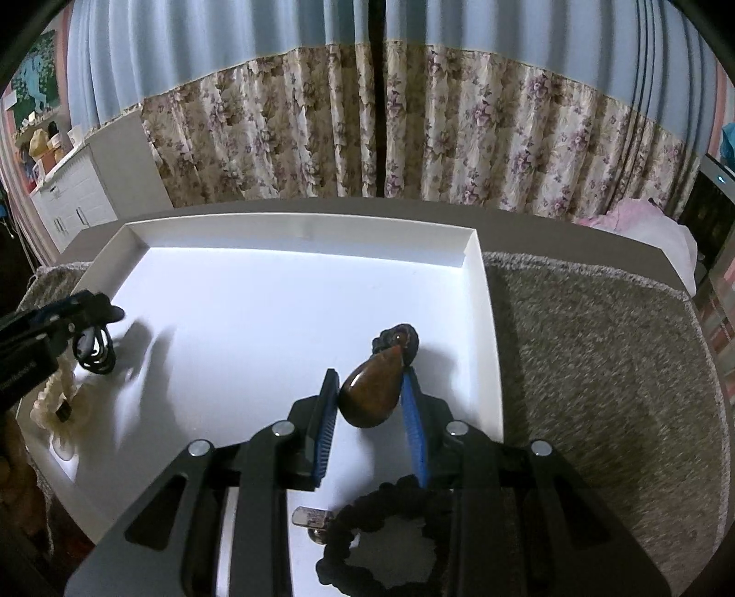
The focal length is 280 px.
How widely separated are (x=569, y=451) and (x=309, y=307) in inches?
7.06

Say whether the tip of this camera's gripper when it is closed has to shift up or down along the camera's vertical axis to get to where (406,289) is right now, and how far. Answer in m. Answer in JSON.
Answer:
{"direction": "up", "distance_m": 0.045}

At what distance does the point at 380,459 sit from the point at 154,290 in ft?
0.717

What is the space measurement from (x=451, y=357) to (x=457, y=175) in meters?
1.281

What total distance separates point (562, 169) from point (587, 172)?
0.175 meters

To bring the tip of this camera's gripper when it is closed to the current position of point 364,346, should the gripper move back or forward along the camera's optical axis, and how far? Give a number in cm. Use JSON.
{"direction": "forward", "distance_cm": 2.9}

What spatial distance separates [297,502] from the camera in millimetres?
104

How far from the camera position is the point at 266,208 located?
0.846 feet

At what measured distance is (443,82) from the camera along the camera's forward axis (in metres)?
0.870

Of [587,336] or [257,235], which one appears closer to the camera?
[587,336]

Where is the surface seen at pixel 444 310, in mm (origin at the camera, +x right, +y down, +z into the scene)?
(47, 5, 173)

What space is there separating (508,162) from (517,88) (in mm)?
380

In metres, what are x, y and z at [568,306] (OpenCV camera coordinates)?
(0.149, 0.003, 0.173)

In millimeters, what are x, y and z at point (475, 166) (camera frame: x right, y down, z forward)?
(478, -611, 1102)

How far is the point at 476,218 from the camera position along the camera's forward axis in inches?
9.60

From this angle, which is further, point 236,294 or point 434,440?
point 236,294

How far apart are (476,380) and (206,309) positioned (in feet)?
0.581

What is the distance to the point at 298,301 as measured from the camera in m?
0.180

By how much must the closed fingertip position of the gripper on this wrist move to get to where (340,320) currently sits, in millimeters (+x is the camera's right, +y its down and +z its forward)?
(-18, -26, 41)

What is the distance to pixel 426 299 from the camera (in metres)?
0.178

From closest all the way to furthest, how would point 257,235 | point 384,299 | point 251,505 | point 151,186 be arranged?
point 251,505
point 384,299
point 257,235
point 151,186

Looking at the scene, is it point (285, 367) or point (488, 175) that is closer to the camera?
point (285, 367)

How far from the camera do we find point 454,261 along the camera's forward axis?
191mm

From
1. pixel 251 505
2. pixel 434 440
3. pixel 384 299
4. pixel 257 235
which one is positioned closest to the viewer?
pixel 251 505

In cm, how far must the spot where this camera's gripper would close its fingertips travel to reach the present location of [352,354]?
2.9

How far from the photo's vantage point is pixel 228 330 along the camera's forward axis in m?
0.166

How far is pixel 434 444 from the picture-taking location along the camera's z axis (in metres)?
0.074
